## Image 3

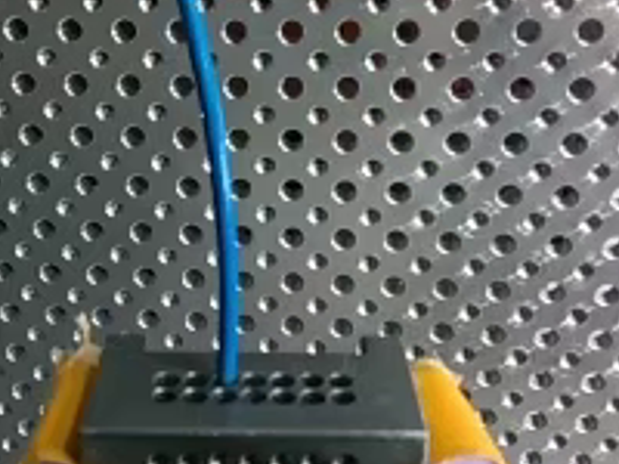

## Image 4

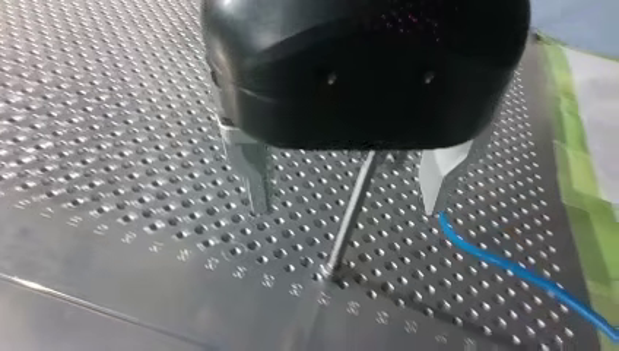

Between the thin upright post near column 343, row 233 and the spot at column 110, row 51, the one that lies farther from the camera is the spot at column 110, row 51.
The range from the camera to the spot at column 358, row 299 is 11.9 inches.
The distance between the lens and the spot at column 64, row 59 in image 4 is 17.7 inches.
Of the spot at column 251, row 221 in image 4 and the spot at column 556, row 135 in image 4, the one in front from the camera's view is the spot at column 251, row 221 in image 4.
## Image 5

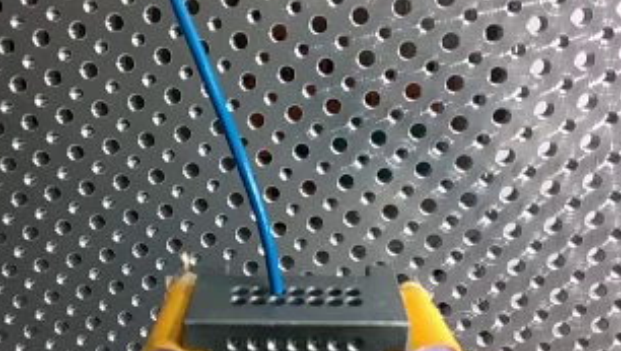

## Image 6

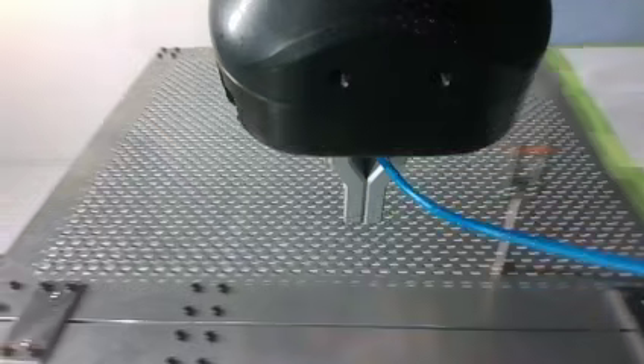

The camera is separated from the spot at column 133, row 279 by 20.8 inches.
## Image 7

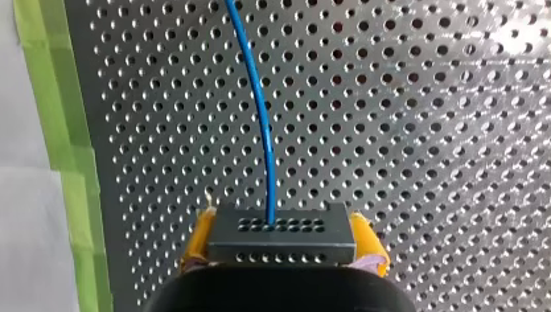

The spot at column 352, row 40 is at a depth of 12.7 inches.
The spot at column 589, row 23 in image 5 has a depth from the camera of 11.6 inches.
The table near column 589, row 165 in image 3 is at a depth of 13.6 inches.
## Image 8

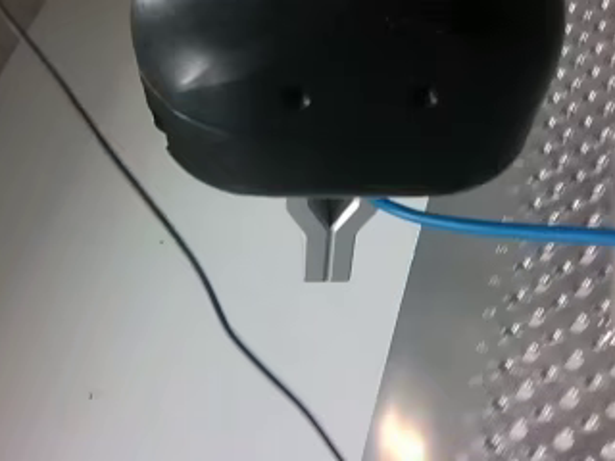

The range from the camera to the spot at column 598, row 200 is 13.0 inches.
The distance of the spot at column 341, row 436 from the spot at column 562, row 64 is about 10.7 inches.
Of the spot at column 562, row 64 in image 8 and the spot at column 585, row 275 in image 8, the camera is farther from the spot at column 562, row 64 in image 8.
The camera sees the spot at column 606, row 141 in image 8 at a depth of 13.7 inches.
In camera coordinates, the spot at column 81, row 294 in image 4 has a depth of 10.5 inches.
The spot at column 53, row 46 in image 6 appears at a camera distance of 55.9 inches.
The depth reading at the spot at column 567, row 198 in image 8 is 13.3 inches.
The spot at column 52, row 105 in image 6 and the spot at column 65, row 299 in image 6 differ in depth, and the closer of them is the spot at column 65, row 299 in image 6.
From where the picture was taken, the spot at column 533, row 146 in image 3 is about 13.5 inches away.
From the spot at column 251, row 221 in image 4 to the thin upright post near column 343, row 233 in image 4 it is 3.2 inches.
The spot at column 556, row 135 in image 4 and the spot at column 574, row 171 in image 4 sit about 2.6 inches from each other.
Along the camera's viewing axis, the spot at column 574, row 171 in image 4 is 18.3 inches out.
